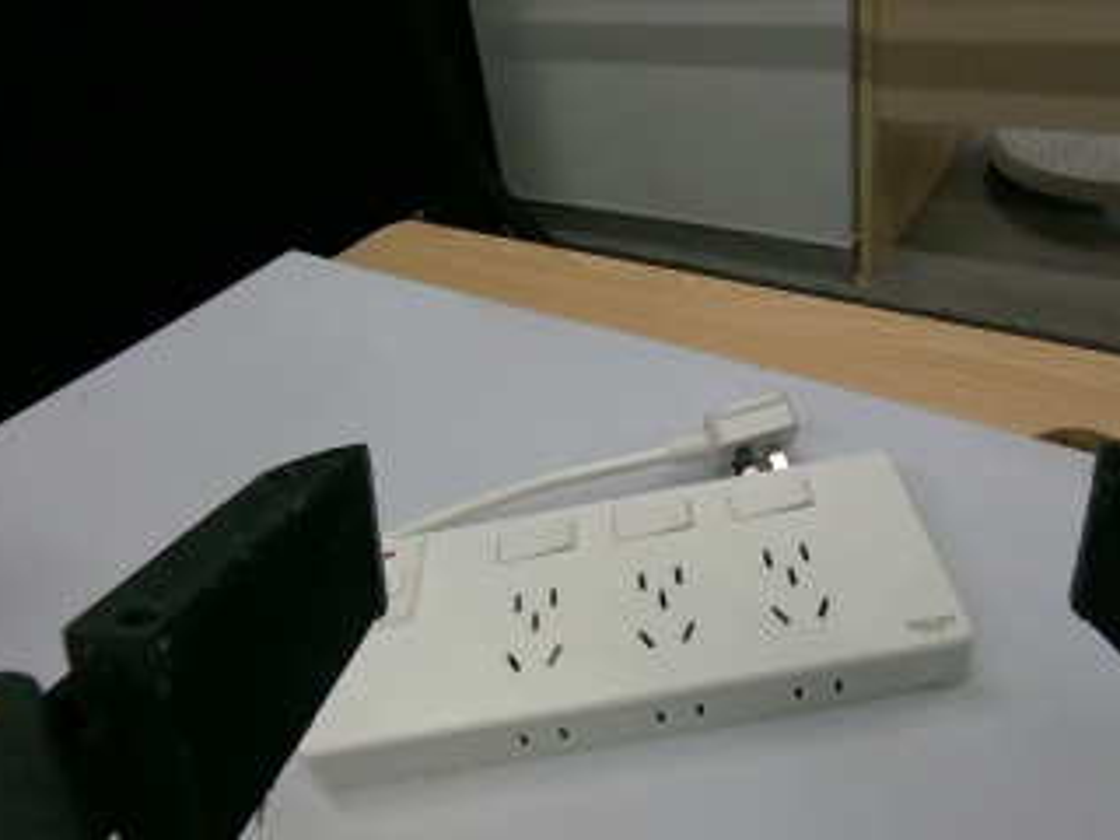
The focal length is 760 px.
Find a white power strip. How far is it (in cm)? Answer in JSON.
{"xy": [726, 603], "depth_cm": 25.0}
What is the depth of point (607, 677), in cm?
23.7
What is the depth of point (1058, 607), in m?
0.256
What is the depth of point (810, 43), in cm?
132.1
